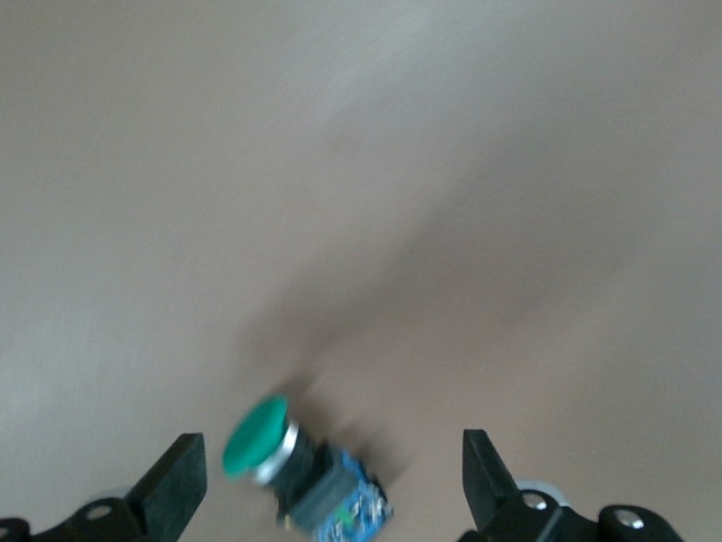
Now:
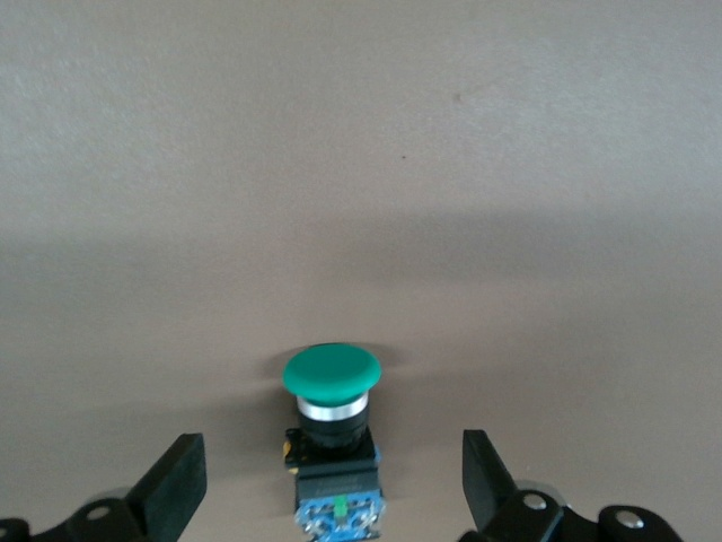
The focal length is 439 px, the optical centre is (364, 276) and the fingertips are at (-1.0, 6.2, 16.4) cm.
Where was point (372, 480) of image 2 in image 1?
[350, 480]
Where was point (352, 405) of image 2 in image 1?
[286, 442]
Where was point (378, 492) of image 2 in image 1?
[364, 483]
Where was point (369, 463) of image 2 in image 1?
[336, 471]
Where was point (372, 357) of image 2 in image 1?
[277, 398]
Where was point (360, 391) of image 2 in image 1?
[282, 423]
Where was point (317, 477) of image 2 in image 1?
[306, 512]
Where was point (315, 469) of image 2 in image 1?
[300, 507]
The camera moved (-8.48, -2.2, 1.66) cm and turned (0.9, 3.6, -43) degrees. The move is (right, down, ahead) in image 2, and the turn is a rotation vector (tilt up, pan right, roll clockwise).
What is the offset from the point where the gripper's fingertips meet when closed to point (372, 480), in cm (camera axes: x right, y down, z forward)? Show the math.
Same point in image 1: (350, 480)
Lens distortion: small
Without the rotation = (350, 480) rotated by (-0.9, -3.6, 43) degrees = (184, 415)
Disparity in x = 184 - 372 = -188 px
Pixels from centre = 184 - 364 = -180 px
Depth = (focal length · move right - pixels from centre · move ahead) / disparity = (439 · (-8.48) - (-180) · 1.66) / (-188) = (-3722.72 - (-298.8)) / (-188) = -3423.92 / (-188) = 18.2 cm
Right of the camera = (x - centre x) · depth / focal length = (372 - 364) · 18.2 / 439 = 0.3 cm
Down from the camera = (y - centre y) · depth / focal length = (480 - 276) · 18.2 / 439 = 8.5 cm
Offset = (right, down, depth) - fingertips = (0.3, 8.5, 18.2) - (-1.0, 6.2, 16.4) = (1.3, 2.3, 1.8) cm
Between the fingers? no
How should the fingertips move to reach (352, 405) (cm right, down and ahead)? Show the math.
Same point in image 1: (286, 442)
Lens distortion: small
Without the rotation = (286, 442) rotated by (-0.9, -3.6, 43) degrees = (161, 342)
Disparity in x = 161 - 352 = -191 px
Pixels from centre = 161 - 364 = -203 px
Depth = (focal length · move right - pixels from centre · move ahead) / disparity = (439 · (-8.48) - (-203) · 1.66) / (-191) = (-3722.72 - (-336.98)) / (-191) = -3385.74 / (-191) = 17.7 cm
Right of the camera = (x - centre x) · depth / focal length = (352 - 364) · 17.7 / 439 = -0.5 cm
Down from the camera = (y - centre y) · depth / focal length = (405 - 276) · 17.7 / 439 = 5.2 cm
Offset = (right, down, depth) - fingertips = (-0.5, 5.2, 17.7) - (-1.0, 6.2, 16.4) = (0.5, -1.0, 1.3) cm
Between the fingers? maybe
